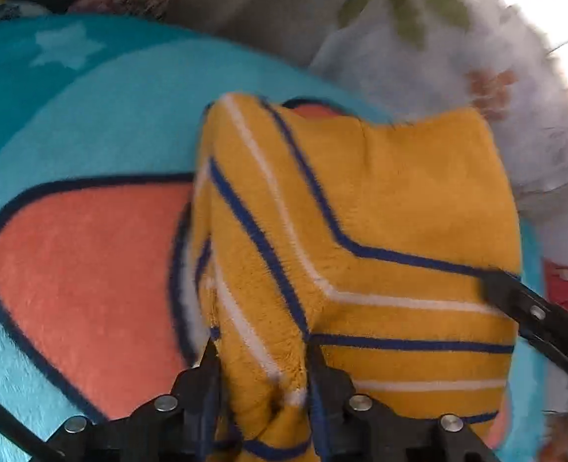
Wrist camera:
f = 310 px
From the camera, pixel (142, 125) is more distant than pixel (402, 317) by 3cm.
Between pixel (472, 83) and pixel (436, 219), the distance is 21cm.
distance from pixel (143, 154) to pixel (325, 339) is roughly 14cm
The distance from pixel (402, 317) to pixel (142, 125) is 18cm.
